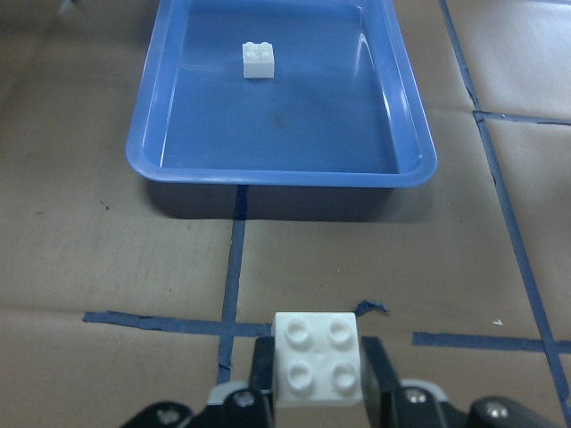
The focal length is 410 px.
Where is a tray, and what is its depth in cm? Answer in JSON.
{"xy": [285, 175], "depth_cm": 33.5}
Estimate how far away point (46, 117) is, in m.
0.396
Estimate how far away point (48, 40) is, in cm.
45.7
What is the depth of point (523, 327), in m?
0.314
